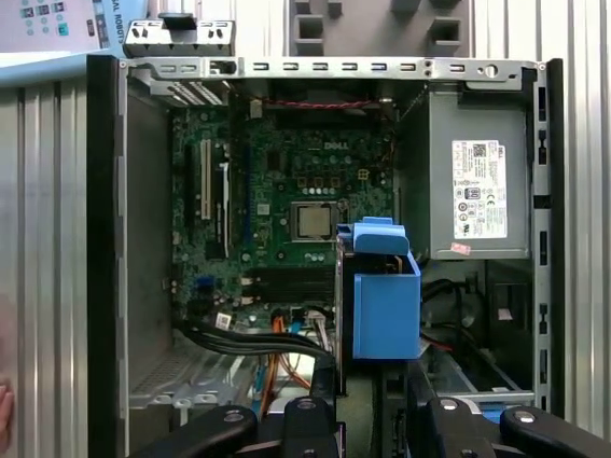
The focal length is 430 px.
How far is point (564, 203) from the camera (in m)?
0.324
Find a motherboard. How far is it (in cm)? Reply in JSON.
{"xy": [266, 180], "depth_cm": 46.9}
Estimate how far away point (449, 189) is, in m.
0.335
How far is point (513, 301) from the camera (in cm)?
33.7
